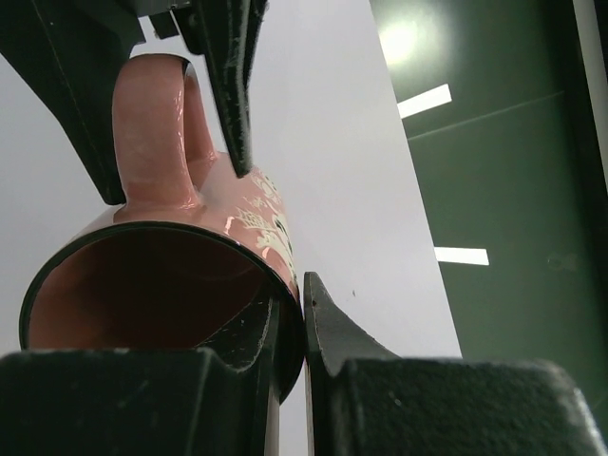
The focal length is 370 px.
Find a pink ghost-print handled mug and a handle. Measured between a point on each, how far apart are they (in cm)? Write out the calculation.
Pink ghost-print handled mug: pixel (172, 261), depth ≈ 17.1 cm
Handle: pixel (159, 123), depth ≈ 9.7 cm
Offset across the image ≈ 4.8 cm
Depth offset = 17.1 − 9.7 = 7.4 cm
Straight-line distance = √(offset across the image² + depth offset²) = √(4.8² + 7.4²) = 8.8 cm
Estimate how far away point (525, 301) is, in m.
1.288
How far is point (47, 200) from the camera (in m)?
0.521
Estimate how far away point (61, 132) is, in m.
0.529
